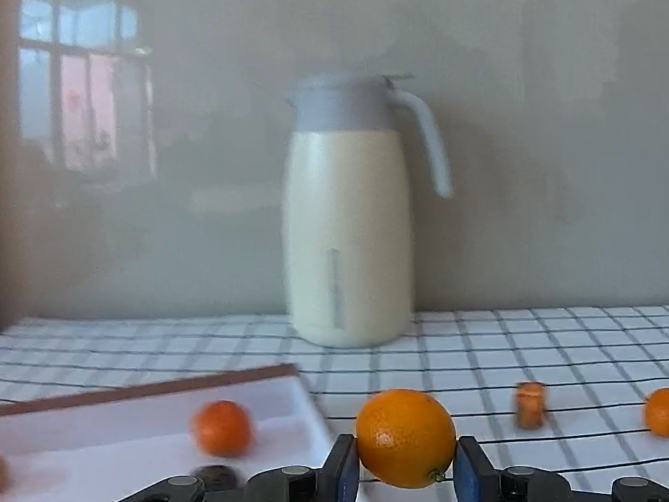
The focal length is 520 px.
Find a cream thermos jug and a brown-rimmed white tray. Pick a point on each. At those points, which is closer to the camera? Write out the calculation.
Cream thermos jug: at (347, 225), depth: about 47.9 cm
Brown-rimmed white tray: at (293, 382), depth: about 38.6 cm
Compare the depths: 38.6 < 47.9
Closer to the camera: brown-rimmed white tray
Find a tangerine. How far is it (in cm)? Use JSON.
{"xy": [220, 427], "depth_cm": 32.9}
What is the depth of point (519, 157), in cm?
57.8
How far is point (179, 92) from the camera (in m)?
0.534
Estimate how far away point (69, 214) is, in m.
0.573
